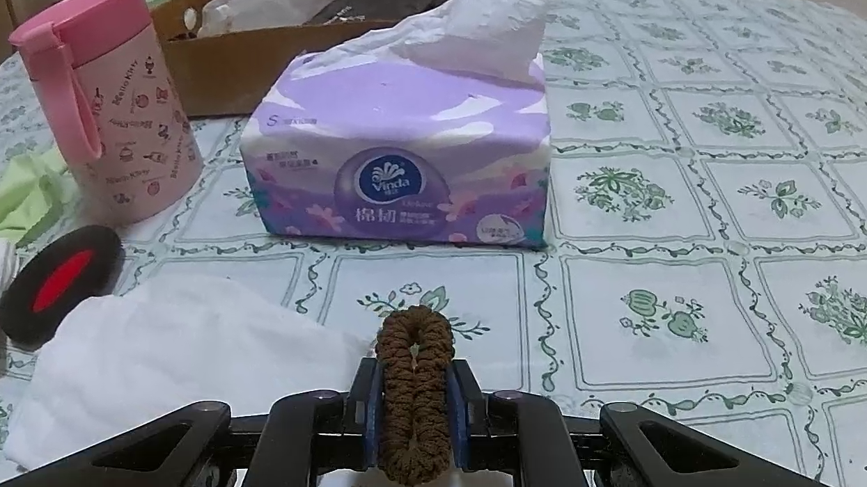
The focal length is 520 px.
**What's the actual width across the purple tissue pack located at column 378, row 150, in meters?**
0.081

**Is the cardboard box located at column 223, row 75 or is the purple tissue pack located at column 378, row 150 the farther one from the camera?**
cardboard box

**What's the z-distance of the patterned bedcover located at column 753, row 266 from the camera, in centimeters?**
20.8

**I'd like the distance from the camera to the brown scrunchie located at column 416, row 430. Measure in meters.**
0.126

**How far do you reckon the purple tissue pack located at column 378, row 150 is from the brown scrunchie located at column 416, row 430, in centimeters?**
12.2

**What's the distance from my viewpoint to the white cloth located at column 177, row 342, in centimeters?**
18.9

